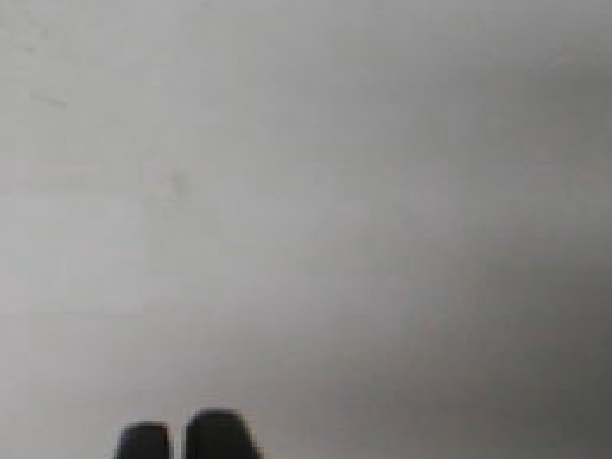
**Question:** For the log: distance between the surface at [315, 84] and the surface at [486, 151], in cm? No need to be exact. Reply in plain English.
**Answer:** About 4 centimeters.

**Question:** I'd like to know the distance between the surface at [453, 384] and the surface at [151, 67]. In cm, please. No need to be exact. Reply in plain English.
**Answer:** About 11 centimeters.

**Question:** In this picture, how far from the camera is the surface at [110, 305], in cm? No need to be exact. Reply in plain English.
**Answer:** 29 centimeters, roughly.

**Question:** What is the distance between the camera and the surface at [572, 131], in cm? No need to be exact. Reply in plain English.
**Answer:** 28 centimeters or so.

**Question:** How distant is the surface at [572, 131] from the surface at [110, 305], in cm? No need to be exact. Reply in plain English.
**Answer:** It's about 12 centimeters.

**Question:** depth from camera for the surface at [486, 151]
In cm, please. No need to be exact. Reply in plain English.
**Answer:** I'd say 28 centimeters.

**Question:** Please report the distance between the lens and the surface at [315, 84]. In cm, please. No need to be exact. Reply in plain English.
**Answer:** Estimated at 28 centimeters.

